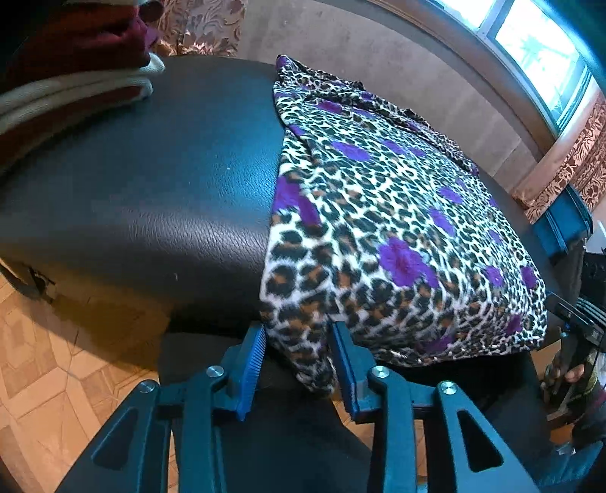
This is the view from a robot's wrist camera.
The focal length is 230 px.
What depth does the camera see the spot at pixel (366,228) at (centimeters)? 13.8 centimeters
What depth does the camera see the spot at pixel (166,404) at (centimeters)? 5.9 centimeters
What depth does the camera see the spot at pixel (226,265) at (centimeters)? 11.3 centimeters
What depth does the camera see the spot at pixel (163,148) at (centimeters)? 13.3 centimeters
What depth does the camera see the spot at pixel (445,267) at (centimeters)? 14.6 centimeters
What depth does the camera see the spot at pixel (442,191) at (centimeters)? 23.4 centimeters
